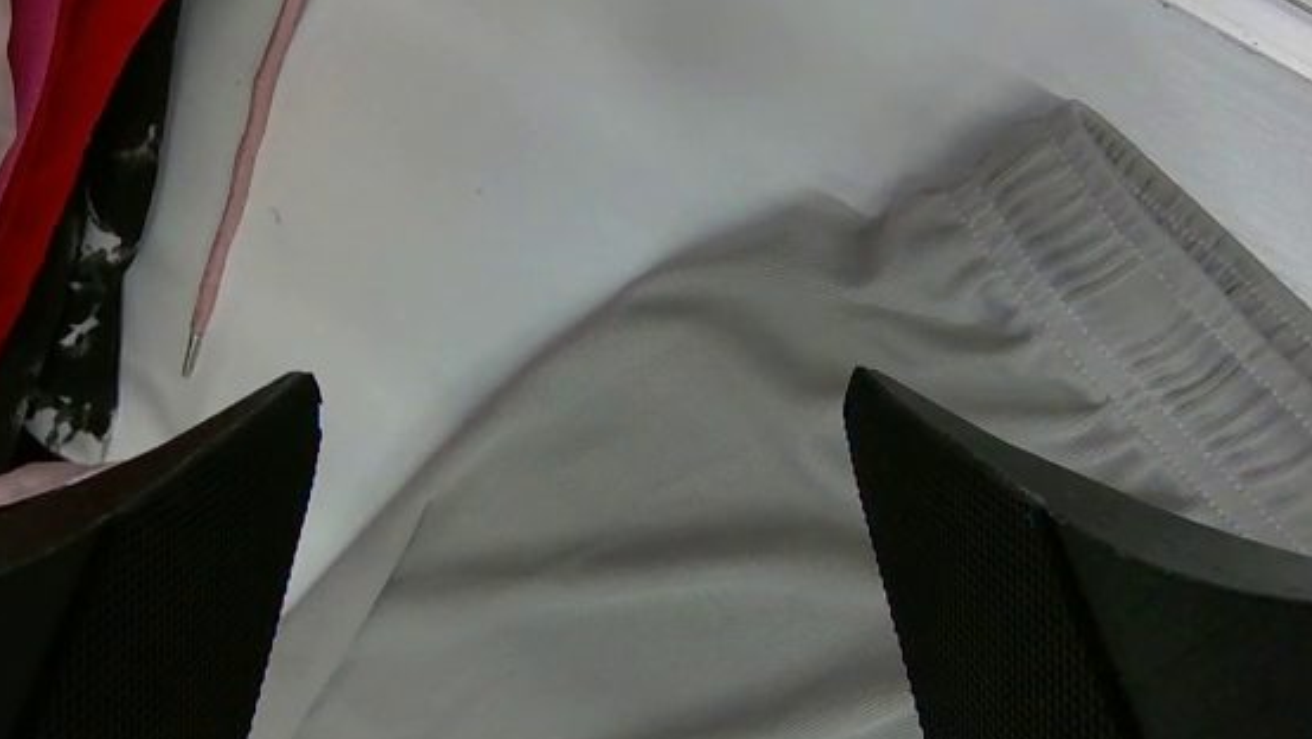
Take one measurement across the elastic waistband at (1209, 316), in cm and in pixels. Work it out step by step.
True size ≈ 4.5 cm
Endpoints: (1116, 404), (1262, 268)
Size in the image = √((1262 − 1116)² + (404 − 268)²) = 200 px
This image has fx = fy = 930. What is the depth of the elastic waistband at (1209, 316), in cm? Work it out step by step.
Depth = focal length × true size ÷ size in the image = 930 × 4.5 ÷ 200 = 20.9 cm
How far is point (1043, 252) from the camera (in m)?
0.210
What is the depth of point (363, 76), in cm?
28.1
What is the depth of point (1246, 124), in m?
0.212
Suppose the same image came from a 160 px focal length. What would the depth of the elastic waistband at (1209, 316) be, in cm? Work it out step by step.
Depth = focal length × true size ÷ size in the image = 160 × 4.5 ÷ 200 = 3.6 cm
